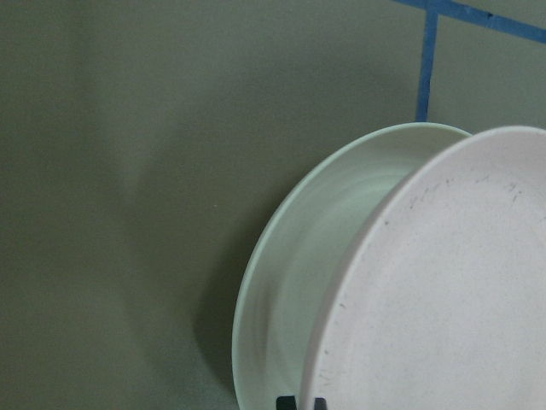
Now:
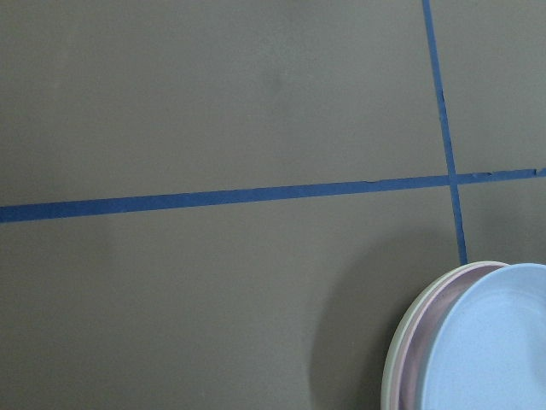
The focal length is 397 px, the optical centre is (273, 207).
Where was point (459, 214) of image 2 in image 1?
[429, 60]
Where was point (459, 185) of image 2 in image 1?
[440, 16]
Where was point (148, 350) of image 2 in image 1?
out of view
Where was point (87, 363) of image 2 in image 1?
out of view
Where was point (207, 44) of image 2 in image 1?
out of view
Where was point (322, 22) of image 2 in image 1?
out of view
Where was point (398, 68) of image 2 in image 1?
out of view
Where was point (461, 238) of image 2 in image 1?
[424, 97]
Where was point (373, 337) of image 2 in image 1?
[250, 203]
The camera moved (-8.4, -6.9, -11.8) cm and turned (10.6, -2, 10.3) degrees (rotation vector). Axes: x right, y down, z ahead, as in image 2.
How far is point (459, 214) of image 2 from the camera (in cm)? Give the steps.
Match in image 1: (429, 60)
Lens distortion: small
With the camera's turn undone = (429, 60) rotated by (-10.6, 2, -10.3) degrees = (415, 112)
Shift in y = 112 - 214 = -102 px
Pixels from centre = 112 - 207 = -95 px
Depth = (focal length * move down - pixels from centre * move ahead) / shift = (397 * (-6.9) - (-95) * (-11.8)) / (-102) = (-2739.3 - 1121) / (-102) = -3860.3 / (-102) = 37.8 cm
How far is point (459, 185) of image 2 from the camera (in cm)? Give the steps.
Match in image 1: (440, 16)
Lens distortion: small
With the camera's turn undone = (440, 16) rotated by (-10.6, 2, -10.3) degrees = (415, 72)
Shift in y = 72 - 185 = -113 px
Pixels from centre = 72 - 207 = -135 px
Depth = (focal length * move down - pixels from centre * move ahead) / shift = (397 * (-6.9) - (-135) * (-11.8)) / (-113) = (-2739.3 - 1593) / (-113) = -4332.3 / (-113) = 38.3 cm
